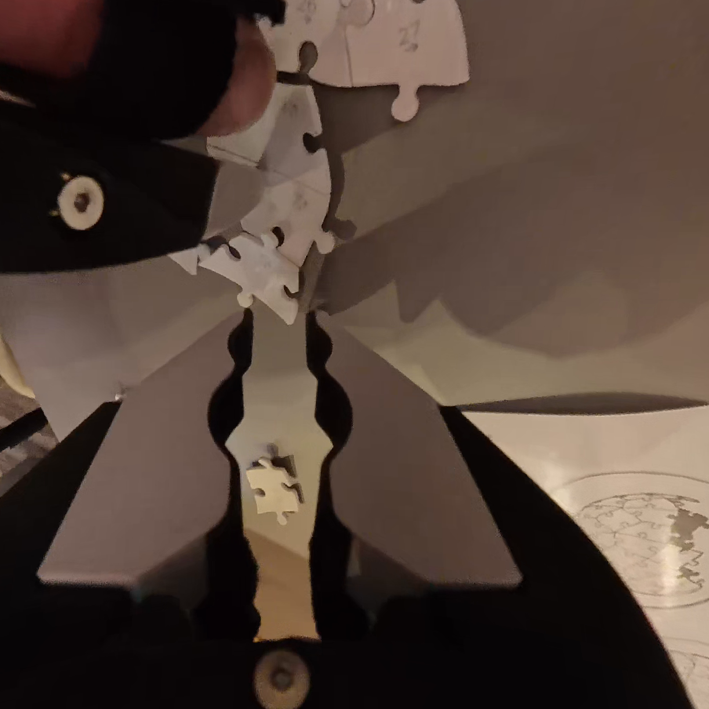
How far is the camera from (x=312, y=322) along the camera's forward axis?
13.4cm

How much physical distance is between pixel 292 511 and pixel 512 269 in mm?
154

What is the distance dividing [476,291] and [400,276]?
0.020 metres

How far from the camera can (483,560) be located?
0.228 ft

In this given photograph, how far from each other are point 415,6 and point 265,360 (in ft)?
0.377

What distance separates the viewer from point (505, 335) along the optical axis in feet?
0.436

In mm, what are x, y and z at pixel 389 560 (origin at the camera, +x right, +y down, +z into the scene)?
(4, 29, 67)

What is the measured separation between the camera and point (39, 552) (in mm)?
59

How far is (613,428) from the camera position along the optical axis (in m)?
0.133

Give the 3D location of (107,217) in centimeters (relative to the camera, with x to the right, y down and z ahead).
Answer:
(-2.9, -1.6, 5.1)

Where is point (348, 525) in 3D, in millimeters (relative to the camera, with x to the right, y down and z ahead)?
(-2, 26, 71)

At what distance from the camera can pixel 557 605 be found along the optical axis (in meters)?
0.066

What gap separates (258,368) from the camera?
17.9cm

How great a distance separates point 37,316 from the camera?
0.228m

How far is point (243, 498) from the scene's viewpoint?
0.234m
